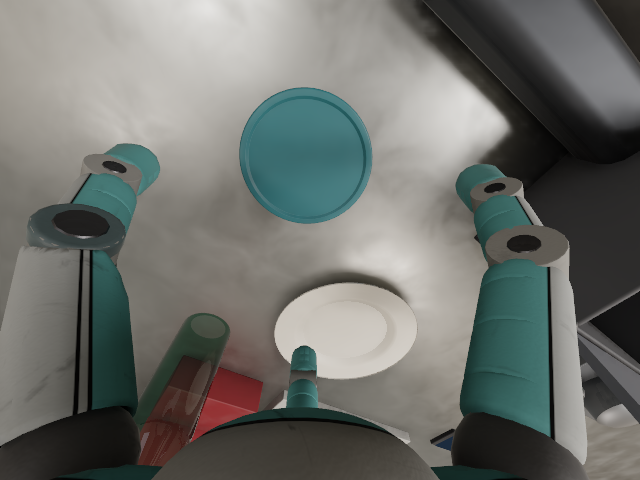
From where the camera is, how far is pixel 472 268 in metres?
0.311

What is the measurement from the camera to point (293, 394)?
170 millimetres

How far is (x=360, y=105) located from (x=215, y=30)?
0.417 feet

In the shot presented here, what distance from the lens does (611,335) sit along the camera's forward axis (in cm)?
26.6

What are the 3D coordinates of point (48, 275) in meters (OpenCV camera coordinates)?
(-0.067, 0.009, 0.062)

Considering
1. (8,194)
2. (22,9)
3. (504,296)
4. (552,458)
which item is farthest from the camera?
(8,194)

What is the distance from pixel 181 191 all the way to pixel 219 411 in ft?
1.115

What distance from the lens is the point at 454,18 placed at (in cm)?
16.9

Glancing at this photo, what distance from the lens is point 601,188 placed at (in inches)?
7.93

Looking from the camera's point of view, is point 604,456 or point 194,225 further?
point 604,456

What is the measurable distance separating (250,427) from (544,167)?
33.2 centimetres

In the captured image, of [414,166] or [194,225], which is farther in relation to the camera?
[194,225]

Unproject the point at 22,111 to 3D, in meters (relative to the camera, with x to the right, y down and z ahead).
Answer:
(-0.263, -0.114, 0.221)

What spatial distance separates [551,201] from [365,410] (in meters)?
0.462

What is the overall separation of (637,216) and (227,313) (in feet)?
1.342

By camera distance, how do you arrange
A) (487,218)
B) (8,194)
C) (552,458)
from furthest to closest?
(8,194), (487,218), (552,458)

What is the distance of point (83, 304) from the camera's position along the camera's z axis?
0.060 m

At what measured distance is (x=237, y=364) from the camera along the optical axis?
40.8cm

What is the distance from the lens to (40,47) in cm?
19.8

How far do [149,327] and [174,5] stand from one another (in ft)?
1.232

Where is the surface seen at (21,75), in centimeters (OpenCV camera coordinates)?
(-24.8, -13.6, 20.7)

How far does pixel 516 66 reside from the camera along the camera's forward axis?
0.173 meters
